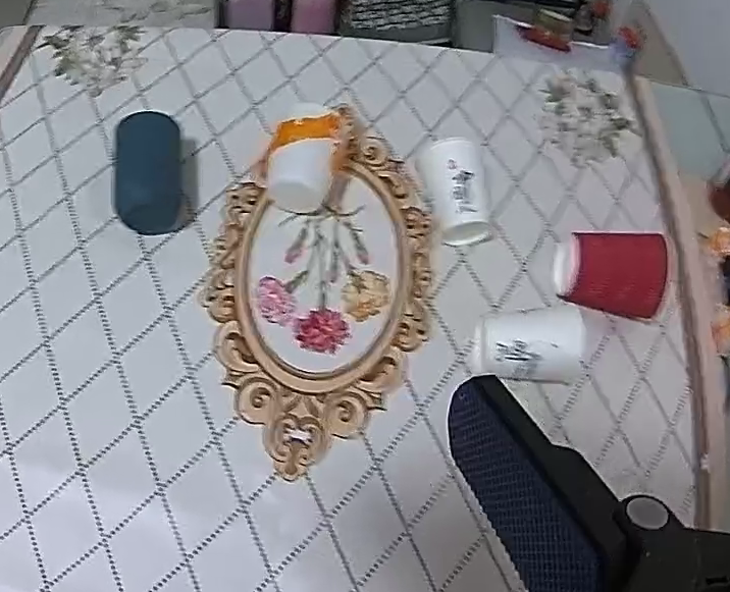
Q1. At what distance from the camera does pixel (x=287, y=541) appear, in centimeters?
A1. 49.1 cm

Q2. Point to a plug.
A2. plug not visible

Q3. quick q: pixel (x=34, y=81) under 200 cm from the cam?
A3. yes

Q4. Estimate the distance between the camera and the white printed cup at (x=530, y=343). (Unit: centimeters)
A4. 54.4 cm

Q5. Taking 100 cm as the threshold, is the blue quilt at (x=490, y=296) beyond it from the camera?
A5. not in the image

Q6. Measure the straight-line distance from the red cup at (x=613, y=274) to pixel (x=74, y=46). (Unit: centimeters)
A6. 70.1 cm

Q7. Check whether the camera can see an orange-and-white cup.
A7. yes

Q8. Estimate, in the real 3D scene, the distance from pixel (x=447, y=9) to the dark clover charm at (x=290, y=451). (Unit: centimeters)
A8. not in the image

